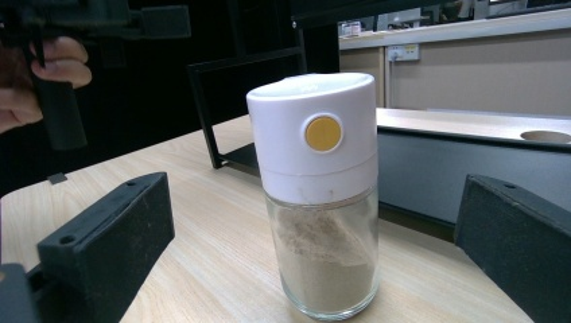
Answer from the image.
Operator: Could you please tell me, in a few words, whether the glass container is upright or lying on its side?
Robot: It is upright.
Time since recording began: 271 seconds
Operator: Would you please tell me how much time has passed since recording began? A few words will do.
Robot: 271 seconds
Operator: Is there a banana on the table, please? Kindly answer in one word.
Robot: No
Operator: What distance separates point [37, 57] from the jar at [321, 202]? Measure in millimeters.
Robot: about 257 millimeters
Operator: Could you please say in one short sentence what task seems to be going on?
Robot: A gripper seems to be getting ready to grasp the container on the table.
